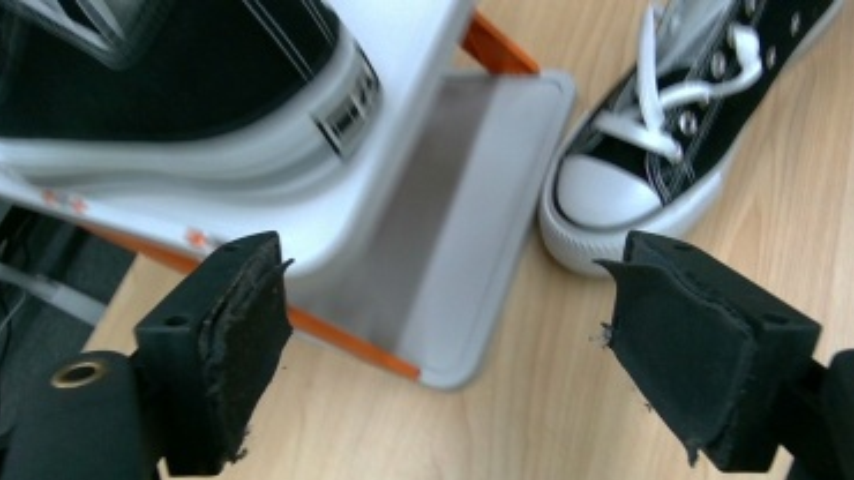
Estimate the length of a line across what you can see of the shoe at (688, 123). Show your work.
Actual span ≈ 7.1 cm
Endpoints: (624, 81), (732, 152)
Span in the image = √((732 - 624)² + (152 - 81)²) = 129 px
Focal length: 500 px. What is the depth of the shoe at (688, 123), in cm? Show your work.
Distance = focal length · actual span / span in the image = 500 · 7.1 / 129 = 27.5 cm
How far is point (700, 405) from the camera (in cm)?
8.2
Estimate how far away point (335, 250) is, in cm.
16.4
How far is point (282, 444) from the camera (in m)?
0.33
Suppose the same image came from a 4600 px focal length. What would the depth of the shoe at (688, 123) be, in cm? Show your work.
Distance = focal length · actual span / span in the image = 4600 · 7.1 / 129 = 253.2 cm
